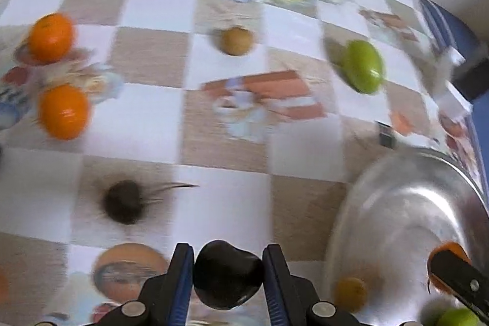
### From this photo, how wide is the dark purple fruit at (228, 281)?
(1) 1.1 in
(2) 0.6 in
(1) 1.1 in

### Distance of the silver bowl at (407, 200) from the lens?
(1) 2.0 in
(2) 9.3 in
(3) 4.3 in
(2) 9.3 in

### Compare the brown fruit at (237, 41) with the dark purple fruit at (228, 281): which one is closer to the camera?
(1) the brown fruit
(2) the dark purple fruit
(2) the dark purple fruit

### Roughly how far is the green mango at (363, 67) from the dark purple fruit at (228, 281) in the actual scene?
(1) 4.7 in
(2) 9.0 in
(2) 9.0 in

